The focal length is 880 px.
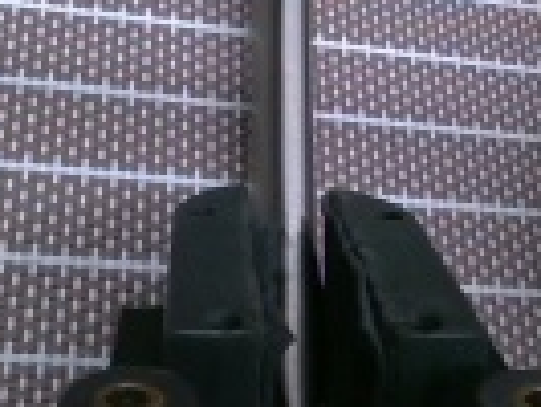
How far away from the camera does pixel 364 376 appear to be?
0.08 metres

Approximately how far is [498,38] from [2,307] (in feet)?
0.29

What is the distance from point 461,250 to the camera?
0.13 meters

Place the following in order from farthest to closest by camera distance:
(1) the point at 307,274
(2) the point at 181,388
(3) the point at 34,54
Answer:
(3) the point at 34,54
(1) the point at 307,274
(2) the point at 181,388

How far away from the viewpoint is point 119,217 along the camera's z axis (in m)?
0.11

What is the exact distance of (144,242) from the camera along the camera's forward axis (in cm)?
11.3

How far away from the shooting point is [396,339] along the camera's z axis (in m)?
0.07

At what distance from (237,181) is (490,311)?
0.130ft

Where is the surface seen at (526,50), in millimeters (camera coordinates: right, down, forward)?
(41, -25, 147)

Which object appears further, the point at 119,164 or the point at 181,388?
the point at 119,164

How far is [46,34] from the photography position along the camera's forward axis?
12.2 centimetres

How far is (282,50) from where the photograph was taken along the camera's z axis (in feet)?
0.37

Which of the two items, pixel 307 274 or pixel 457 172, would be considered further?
pixel 457 172

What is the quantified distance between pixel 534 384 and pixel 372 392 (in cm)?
1.4

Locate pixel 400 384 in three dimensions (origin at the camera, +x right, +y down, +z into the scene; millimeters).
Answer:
(11, 16, 76)

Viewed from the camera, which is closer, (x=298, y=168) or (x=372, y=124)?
(x=298, y=168)

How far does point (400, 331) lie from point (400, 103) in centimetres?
6.5

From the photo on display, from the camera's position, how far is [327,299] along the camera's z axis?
0.307 ft

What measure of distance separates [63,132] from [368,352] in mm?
56

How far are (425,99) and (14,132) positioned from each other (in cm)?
6.2

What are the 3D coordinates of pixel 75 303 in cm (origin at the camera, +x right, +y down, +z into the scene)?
(-2.4, 1.2, 10.7)

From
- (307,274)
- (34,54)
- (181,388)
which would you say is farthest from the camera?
(34,54)

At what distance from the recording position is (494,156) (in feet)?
0.44
